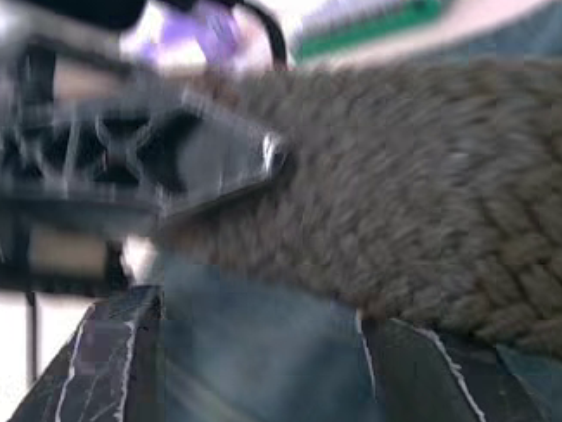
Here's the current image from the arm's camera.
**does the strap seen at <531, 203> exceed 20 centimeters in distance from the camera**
No

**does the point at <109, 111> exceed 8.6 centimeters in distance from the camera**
Yes

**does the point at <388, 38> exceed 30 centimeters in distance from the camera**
Yes

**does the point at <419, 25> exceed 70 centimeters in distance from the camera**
No

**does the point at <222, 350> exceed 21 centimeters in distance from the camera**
Yes

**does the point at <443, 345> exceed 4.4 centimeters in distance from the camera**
Yes

